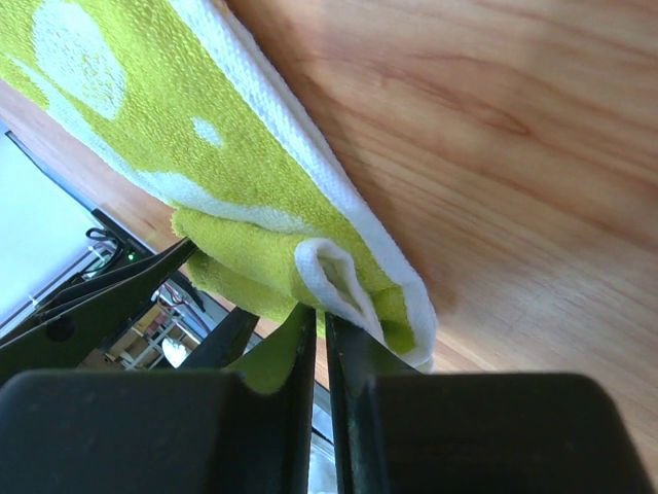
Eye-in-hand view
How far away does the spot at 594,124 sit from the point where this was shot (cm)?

5.2 cm.

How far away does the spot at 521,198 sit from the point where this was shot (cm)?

6.8 cm.

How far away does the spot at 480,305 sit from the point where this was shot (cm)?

10.1 cm.

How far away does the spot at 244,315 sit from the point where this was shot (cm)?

19.0 cm.

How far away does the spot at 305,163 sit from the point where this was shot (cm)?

9.1 cm.

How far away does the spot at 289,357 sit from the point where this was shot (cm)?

8.5 cm.

